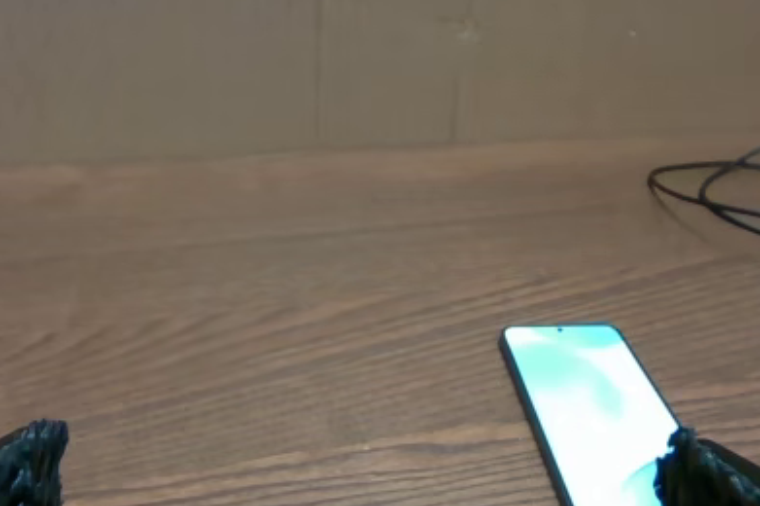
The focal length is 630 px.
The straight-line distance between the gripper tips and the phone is 0.266 m.
